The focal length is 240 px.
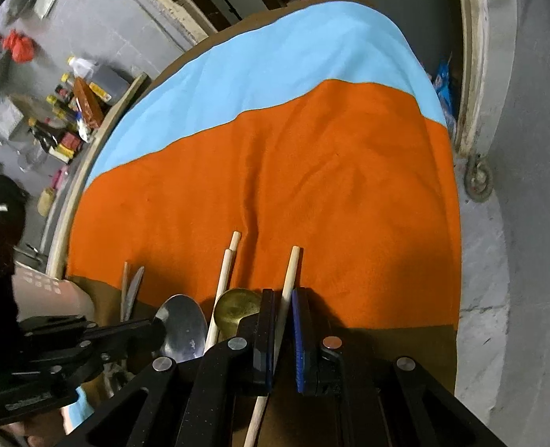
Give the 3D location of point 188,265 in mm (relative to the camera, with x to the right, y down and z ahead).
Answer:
(-58, 28, 155)

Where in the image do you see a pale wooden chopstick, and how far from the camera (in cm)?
[286, 290], 11.6 cm

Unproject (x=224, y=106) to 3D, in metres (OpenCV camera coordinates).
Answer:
(-0.045, -0.104, 0.195)

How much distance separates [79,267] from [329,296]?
0.344 m

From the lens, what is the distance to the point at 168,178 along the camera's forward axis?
202 mm

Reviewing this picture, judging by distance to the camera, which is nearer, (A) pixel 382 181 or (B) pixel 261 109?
(A) pixel 382 181

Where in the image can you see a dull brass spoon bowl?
(236, 310)

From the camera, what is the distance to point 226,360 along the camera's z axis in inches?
2.62

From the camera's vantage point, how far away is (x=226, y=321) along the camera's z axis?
0.115 meters

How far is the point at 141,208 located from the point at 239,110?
128mm

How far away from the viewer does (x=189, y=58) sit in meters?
0.279

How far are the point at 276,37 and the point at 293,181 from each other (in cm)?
17.3

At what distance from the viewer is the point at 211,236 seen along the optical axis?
155 millimetres

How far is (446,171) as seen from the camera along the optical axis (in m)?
0.133

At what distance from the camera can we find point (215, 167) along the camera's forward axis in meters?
0.176

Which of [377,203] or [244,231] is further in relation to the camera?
[244,231]

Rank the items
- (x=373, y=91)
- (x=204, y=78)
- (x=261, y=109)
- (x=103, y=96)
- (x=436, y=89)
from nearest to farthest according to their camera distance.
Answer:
(x=373, y=91), (x=261, y=109), (x=204, y=78), (x=103, y=96), (x=436, y=89)

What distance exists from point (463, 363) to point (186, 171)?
0.905 metres

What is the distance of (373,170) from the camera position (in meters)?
0.119
